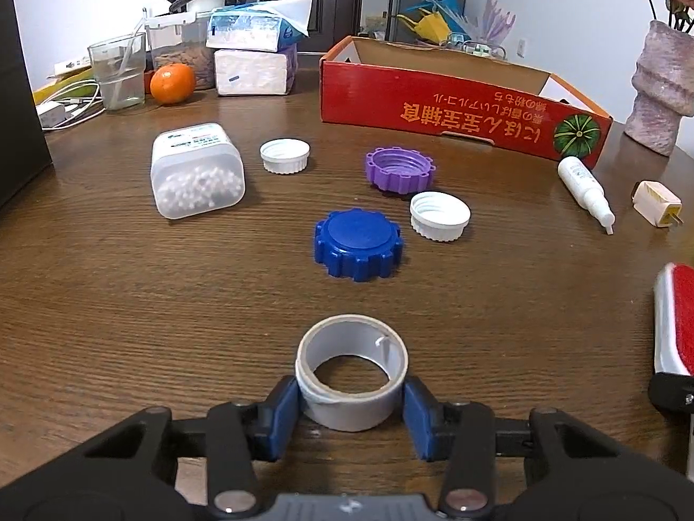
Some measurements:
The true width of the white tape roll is 41mm.
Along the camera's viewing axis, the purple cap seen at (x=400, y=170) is 303mm out.
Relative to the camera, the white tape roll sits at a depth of 168mm.
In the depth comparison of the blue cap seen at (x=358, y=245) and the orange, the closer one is the blue cap.
